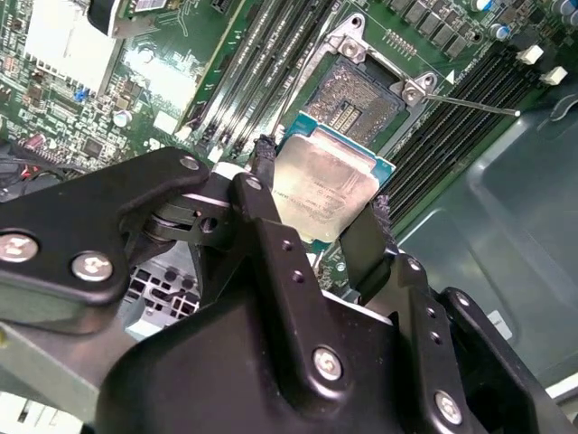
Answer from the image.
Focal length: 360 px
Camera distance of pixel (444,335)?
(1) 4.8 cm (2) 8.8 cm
2
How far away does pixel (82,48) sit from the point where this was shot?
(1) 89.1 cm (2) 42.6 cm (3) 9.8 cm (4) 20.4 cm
4
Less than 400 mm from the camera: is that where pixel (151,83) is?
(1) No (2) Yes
2
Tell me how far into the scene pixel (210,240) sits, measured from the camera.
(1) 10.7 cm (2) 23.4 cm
1
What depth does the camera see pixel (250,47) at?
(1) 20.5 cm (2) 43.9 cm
1
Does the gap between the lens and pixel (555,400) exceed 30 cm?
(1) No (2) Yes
1
